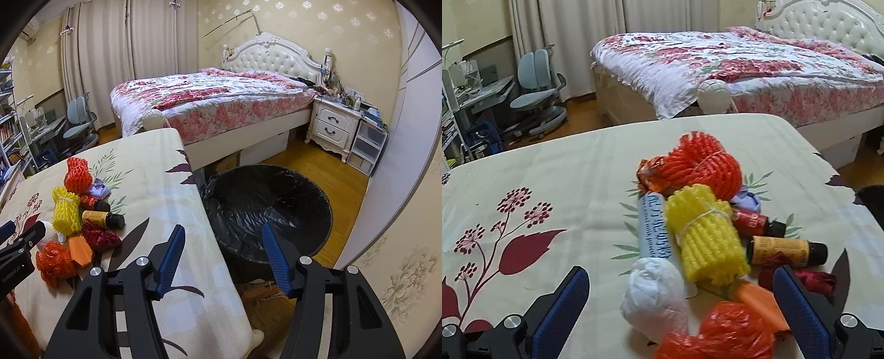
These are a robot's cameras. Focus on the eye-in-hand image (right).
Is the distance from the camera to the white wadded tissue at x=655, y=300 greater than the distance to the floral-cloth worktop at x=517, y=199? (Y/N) N.
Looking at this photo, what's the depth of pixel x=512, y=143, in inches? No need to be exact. 83in or so.
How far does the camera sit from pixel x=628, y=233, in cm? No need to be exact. That's 24cm.
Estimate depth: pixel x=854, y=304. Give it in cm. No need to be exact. About 14cm.
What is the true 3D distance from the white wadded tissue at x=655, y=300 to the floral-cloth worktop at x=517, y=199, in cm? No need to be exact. 26cm
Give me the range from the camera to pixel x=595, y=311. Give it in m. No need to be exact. 0.17m.
